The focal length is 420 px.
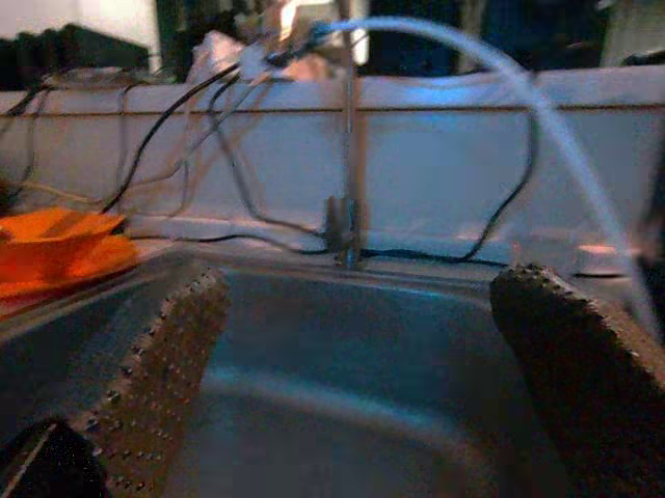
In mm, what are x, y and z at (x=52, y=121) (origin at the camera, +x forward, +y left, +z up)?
(704, 474, 209)

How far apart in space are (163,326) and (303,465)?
1.479 feet

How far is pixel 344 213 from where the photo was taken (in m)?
0.516

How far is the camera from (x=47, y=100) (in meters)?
0.675

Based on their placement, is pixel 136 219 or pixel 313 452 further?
pixel 136 219

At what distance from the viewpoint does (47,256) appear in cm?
47.8

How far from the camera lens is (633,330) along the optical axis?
0.066m

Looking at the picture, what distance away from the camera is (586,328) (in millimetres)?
70

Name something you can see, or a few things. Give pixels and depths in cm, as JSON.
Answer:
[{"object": "tap", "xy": [347, 223], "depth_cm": 51.9}]

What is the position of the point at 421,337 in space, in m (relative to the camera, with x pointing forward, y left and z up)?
(0.477, -0.103, -0.107)

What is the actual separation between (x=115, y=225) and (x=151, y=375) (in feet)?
1.701

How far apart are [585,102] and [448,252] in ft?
0.745

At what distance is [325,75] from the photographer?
1.909ft

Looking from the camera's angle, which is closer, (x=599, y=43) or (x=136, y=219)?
(x=599, y=43)

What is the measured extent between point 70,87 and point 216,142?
0.833 feet

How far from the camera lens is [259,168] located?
59.4 centimetres

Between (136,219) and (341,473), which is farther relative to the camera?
(136,219)

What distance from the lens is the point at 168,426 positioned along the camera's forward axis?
2.71 inches
